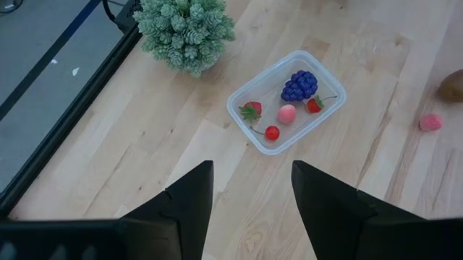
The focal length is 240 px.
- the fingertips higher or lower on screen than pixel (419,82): lower
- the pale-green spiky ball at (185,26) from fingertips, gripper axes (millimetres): left 80, up 84, forward 271
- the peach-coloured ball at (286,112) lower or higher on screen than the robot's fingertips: higher
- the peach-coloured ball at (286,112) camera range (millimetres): 395
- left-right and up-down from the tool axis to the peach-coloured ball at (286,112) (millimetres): right 79, down 48
